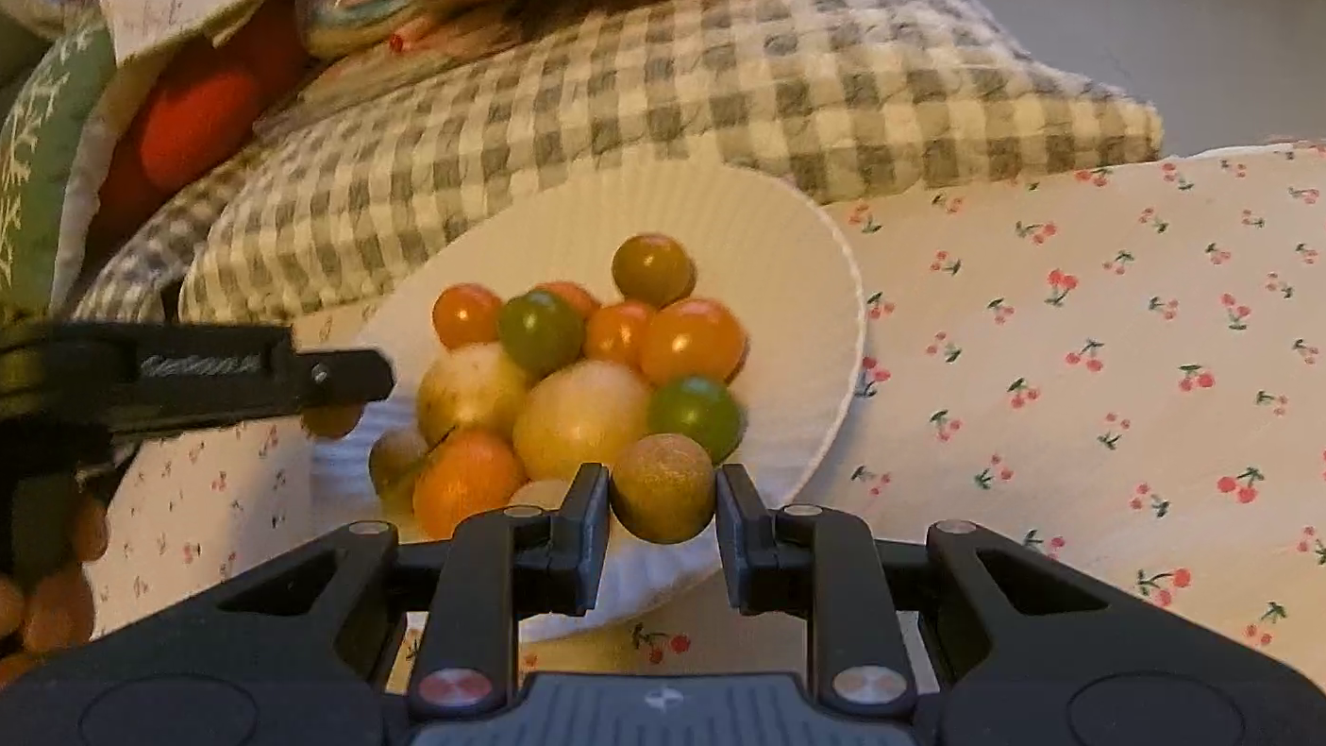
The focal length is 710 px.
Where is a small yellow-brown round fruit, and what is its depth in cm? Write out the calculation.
Location: (663, 476)
Opposite edges: (663, 434), (663, 544)
Span in the image = 544 - 434 = 110 px
Real span ~ 2.2 cm
Depth = focal length * real span / span in the image = 710 * 2.2 / 110 = 14.2 cm
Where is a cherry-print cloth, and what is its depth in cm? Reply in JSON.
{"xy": [1162, 374], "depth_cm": 20.2}
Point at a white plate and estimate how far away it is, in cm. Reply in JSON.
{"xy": [768, 254], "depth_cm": 25.1}
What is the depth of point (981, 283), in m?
0.257
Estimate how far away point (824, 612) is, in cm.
7.1
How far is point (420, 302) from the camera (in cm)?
30.0
